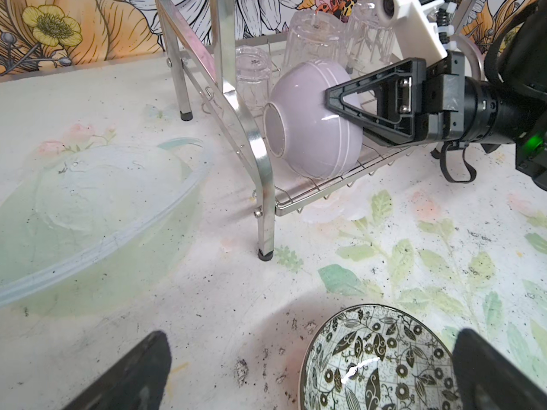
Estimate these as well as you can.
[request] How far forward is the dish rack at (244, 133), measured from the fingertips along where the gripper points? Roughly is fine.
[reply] Approx. 6 inches
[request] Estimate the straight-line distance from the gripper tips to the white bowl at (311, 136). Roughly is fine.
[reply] Approx. 7 inches
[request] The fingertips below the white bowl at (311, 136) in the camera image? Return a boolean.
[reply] True
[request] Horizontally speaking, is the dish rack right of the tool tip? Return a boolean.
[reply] False
